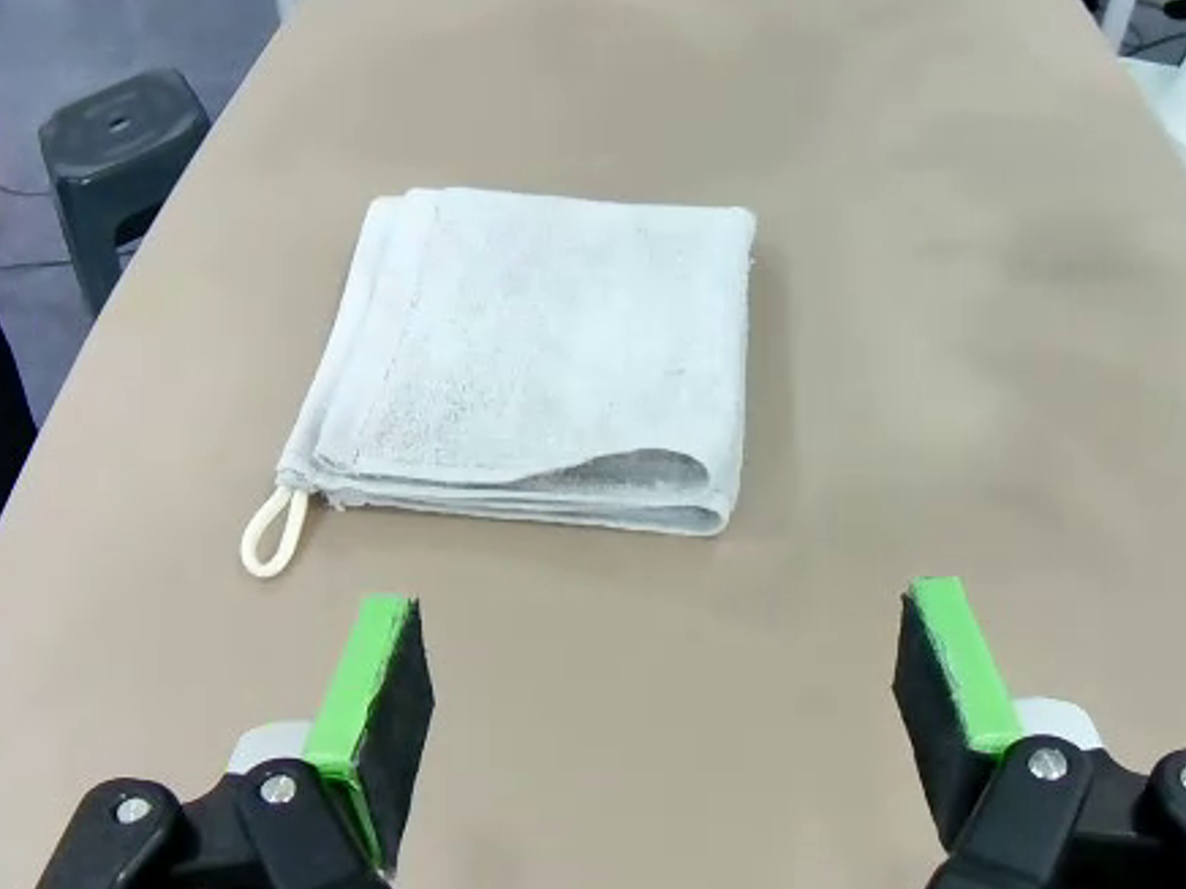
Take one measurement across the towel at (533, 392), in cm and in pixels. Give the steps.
Physical span ≈ 17.9 cm
Edge pixels: (318, 380), (744, 404)
Span in the image = √((744 − 318)² + (404 − 380)²) = 427 px
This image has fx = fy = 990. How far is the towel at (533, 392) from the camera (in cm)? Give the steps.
Distance = focal length × physical span / span in the image = 990 × 17.9 / 427 = 41.5 cm
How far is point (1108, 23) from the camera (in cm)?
193.9
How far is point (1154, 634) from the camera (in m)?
0.337
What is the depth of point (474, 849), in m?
0.280
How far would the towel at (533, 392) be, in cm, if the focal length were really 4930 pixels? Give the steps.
Distance = focal length × physical span / span in the image = 4930 × 17.9 / 427 = 206.7 cm
